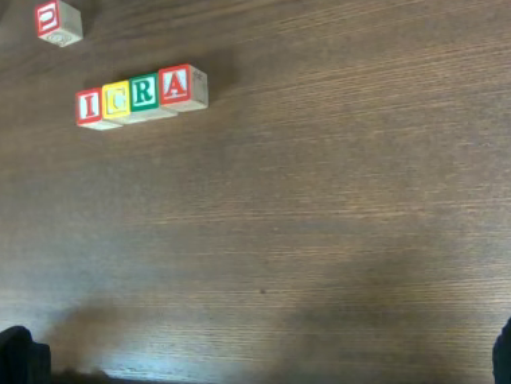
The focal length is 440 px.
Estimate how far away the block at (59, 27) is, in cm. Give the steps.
Physical size ≈ 4.2 cm
Opposite edges: (59, 2), (59, 46)
Apparent size = 46 - 2 = 44 px
Depth = focal length × physical size / apparent size = 440 × 4.2 / 44 = 42.0 cm
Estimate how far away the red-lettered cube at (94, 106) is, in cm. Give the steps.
Physical size ≈ 3.7 cm
Opposite edges: (91, 89), (99, 130)
Apparent size = √((99 - 91)² + (130 - 89)²) = 42 px
Depth = focal length × physical size / apparent size = 440 × 3.7 / 42 = 38.8 cm
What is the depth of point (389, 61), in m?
0.320
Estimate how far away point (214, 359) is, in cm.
37.4
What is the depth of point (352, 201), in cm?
33.0
